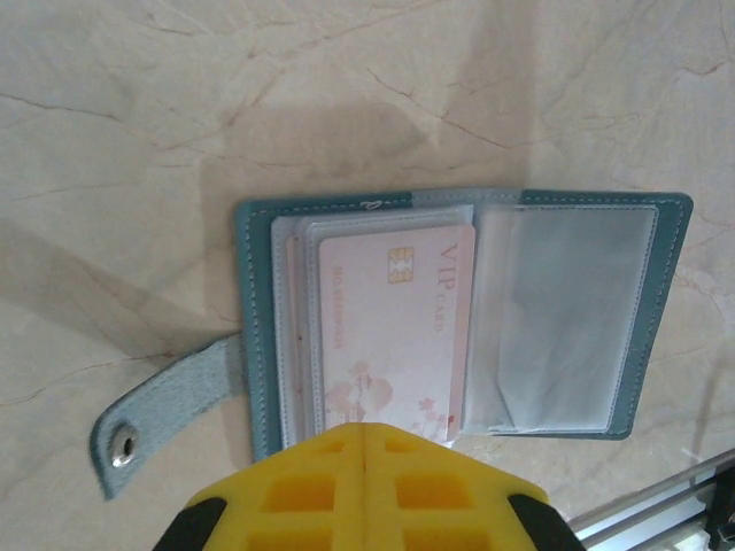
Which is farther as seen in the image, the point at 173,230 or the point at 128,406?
the point at 173,230

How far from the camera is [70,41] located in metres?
0.105

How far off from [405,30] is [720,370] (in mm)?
275

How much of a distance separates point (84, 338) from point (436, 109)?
0.416 feet

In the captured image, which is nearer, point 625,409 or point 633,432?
point 625,409

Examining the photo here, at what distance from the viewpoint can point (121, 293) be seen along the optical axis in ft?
0.411

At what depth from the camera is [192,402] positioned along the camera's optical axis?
13.3 cm

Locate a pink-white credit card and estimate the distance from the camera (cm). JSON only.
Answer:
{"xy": [396, 327], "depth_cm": 15.1}

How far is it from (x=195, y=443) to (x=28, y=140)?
0.100 m

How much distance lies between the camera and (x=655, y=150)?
0.194m

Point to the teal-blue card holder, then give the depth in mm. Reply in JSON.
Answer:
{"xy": [255, 333], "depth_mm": 138}

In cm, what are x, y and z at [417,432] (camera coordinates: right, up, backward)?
(2.1, -5.8, -16.7)

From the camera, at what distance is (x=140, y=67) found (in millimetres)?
112

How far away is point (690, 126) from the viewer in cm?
19.8

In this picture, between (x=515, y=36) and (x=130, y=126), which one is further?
(x=515, y=36)

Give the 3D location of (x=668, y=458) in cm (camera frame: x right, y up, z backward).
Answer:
(19.1, -11.2, -27.6)

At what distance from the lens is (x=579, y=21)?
159 millimetres

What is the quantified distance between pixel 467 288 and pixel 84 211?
11.9 centimetres

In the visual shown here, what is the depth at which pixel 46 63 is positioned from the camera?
0.105m
